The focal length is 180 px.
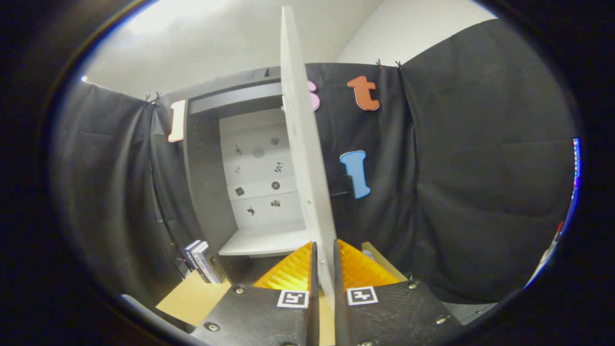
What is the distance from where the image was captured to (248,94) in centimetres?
47.9

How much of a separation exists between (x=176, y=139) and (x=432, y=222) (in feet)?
5.204

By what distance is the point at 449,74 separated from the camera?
1.711ft

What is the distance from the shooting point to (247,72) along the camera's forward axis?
2.776 feet

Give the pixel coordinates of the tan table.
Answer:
[191,298]

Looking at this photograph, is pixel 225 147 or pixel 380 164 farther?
pixel 380 164

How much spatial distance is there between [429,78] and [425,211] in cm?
89.3

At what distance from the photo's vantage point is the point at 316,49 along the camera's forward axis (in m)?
1.816

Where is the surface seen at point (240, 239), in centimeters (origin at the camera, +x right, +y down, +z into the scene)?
(-26.6, 29.5, 61.7)

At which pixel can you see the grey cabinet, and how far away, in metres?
(208,187), 0.572 metres

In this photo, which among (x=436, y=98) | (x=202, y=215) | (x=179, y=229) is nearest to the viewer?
(x=202, y=215)

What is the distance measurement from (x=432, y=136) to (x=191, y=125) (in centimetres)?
108.8

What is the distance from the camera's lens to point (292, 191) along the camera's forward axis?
80.2 cm

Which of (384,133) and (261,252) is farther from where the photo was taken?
(384,133)

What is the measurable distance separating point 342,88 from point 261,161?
2.070 ft

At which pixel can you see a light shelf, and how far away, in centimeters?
[265,242], 57.4 centimeters

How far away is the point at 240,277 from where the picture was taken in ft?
1.835

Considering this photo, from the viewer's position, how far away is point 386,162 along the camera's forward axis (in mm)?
915

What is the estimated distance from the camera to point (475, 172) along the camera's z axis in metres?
0.531

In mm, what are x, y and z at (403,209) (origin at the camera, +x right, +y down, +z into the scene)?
(576, 259, 951)
